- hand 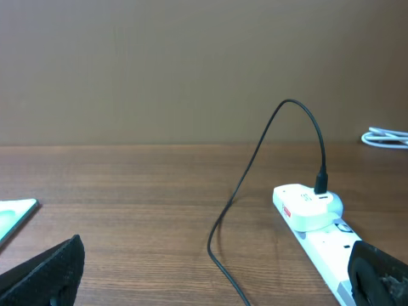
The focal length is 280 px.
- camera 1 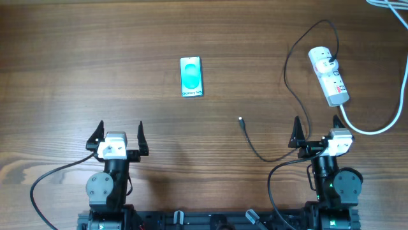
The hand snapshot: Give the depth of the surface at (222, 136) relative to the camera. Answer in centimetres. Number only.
62.5
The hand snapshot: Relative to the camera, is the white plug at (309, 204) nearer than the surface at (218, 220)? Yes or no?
Yes.
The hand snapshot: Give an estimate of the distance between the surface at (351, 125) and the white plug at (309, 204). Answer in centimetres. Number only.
36.2
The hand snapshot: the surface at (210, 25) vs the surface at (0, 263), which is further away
surface at (210, 25)
